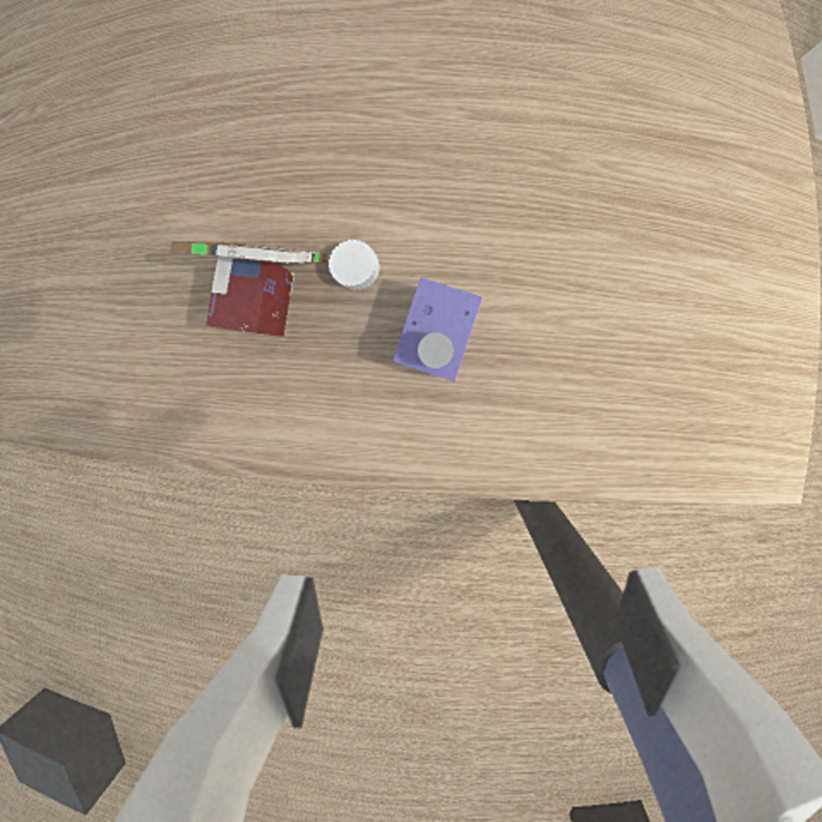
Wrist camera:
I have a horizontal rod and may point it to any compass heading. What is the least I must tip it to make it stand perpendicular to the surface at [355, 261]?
90 degrees

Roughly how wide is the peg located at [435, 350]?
2.9 cm

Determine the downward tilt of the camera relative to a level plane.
83 degrees

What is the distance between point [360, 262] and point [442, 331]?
11.2 cm

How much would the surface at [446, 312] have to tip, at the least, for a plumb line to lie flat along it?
90 degrees

